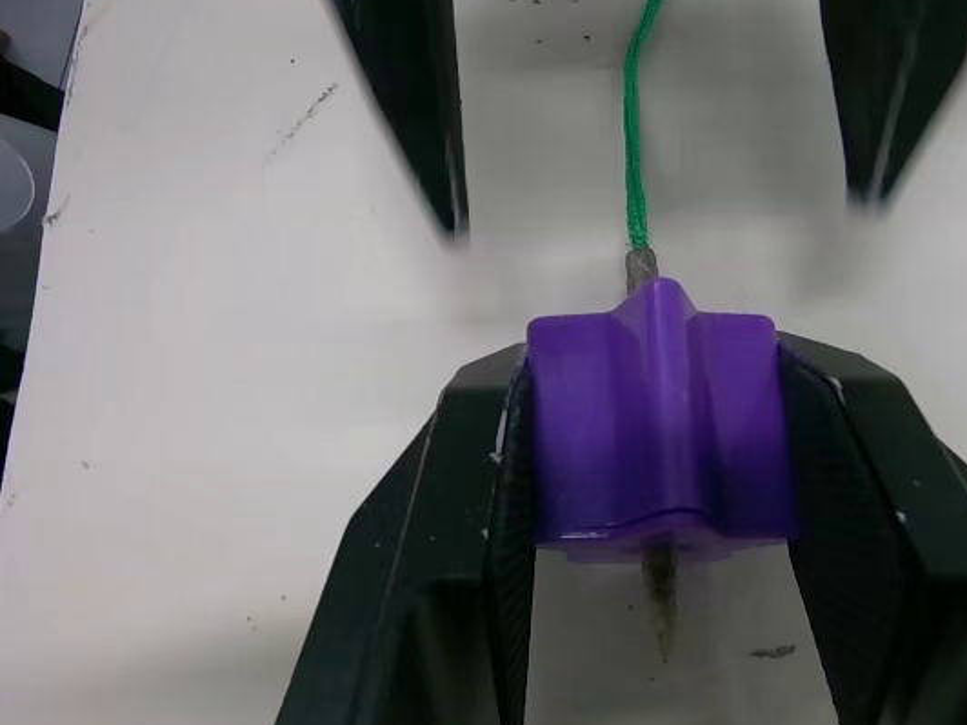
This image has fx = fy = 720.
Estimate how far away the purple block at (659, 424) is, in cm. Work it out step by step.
Real span ≈ 2.9 cm
Edges: (651, 280), (667, 542)
Apparent span = √((667 − 651)² + (542 − 280)²) = 262 px
Distance = focal length × real span ÷ apparent span = 720 × 2.9 ÷ 262 = 8.0 cm
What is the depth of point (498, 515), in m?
0.06
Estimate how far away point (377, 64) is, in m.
0.08
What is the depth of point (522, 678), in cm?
7.1
